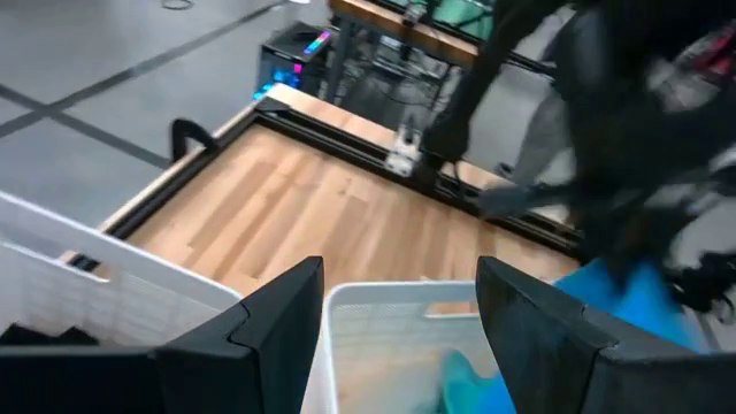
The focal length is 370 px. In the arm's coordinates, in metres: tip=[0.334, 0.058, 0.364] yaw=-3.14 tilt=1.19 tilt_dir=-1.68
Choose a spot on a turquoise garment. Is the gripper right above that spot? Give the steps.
Turquoise garment: pixel (645, 306)
Going straight down, the gripper lands: below the image
Offset right in the image ≈ 0.187 m
Offset up in the image ≈ 0.064 m
Image right, in the arm's axes = (cos(yaw), sin(yaw)) = (cos(-3.14), sin(-3.14)) = (-1.000, -0.002)
Image up, in the arm's axes = (-sin(yaw), cos(yaw)) = (0.002, -1.000)
Move = offset right × image right + offset up × image up = 0.187 × (-1.000, -0.002) + 0.064 × (0.002, -1.000) = (-0.187, -0.064) m
Goal = tip + move = (0.334, 0.058) + (-0.187, -0.064) = (0.147, -0.006) m
Length of the move = √((-0.187)² + (-0.064)²) = 0.198 m
Lined up (within 0.02 m)? 0.198 ≥ 0.02, so no
